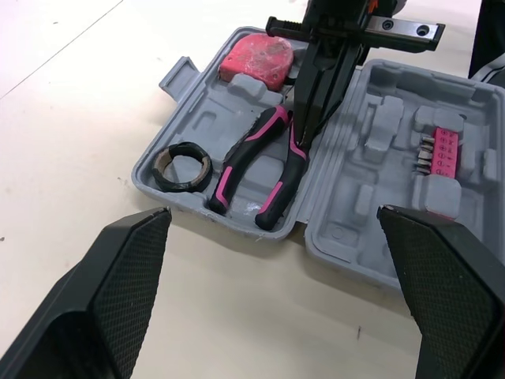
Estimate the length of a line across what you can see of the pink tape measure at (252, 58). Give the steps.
Actual span: about 6.0 cm
Edge pixels: (228, 54), (291, 67)
Span in pixels = sqrt((291 - 228)^2 + (67 - 54)^2) = 64 px
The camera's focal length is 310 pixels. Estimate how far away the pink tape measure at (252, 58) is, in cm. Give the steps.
Distance = focal length * actual span / span in pixels = 310 * 6.0 / 64 = 29.1 cm
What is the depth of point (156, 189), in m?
0.230
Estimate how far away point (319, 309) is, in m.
0.185
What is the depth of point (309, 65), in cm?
20.5
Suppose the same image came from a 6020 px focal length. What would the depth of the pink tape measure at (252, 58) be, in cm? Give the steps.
Distance = focal length * actual span / span in pixels = 6020 * 6.0 / 64 = 564.4 cm
